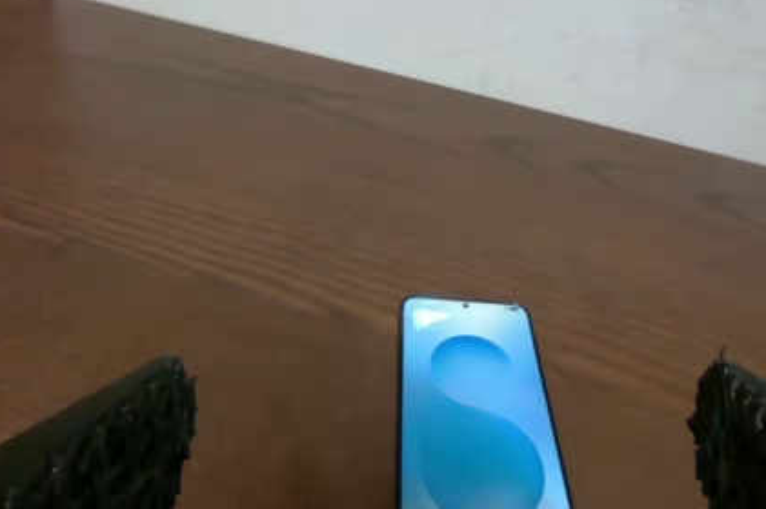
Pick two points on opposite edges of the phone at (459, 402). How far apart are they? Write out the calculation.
True size ≈ 7.4 cm
Endpoints: (401, 402), (548, 402)
Apparent size = 548 − 401 = 147 px
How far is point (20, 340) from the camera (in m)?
0.283
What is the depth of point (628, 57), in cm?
58.4
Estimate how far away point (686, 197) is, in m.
0.520
